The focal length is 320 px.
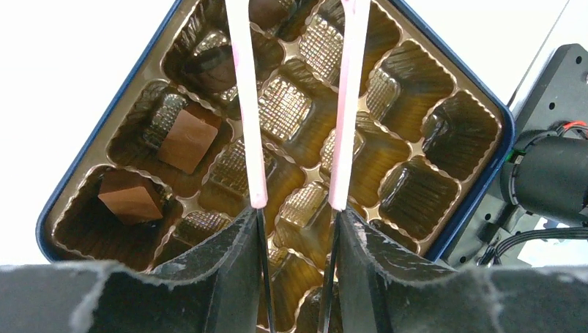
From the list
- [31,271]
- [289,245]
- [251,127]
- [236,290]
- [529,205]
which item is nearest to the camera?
[31,271]

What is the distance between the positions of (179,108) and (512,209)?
0.858 feet

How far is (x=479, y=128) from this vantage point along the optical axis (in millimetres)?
193

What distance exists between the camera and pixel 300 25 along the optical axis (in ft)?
0.484

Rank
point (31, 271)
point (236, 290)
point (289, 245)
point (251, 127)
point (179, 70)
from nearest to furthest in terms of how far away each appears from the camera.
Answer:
point (31, 271), point (236, 290), point (251, 127), point (179, 70), point (289, 245)

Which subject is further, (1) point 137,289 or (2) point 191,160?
(2) point 191,160

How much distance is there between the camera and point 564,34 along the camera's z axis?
0.240 meters

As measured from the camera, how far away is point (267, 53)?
0.151 metres

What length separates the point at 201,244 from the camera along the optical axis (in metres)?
0.094

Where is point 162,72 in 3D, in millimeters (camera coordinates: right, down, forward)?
(-54, -39, 132)

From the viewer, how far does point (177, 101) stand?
0.587 feet

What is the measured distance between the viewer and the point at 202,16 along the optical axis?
145 mm

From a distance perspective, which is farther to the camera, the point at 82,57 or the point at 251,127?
the point at 82,57

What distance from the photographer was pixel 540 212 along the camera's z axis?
8.88 inches

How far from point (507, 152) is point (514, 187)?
0.075 meters

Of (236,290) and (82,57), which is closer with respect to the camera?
(236,290)

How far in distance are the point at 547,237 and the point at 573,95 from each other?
0.124 metres

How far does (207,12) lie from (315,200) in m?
0.128

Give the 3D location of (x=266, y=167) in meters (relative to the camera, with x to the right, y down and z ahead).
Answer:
(-0.017, 0.000, 0.199)

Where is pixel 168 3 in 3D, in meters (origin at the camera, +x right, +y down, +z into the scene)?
(-0.068, -0.088, 0.172)

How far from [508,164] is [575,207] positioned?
53mm

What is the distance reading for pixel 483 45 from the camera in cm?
22.4

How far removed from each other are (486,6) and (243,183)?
0.688 ft
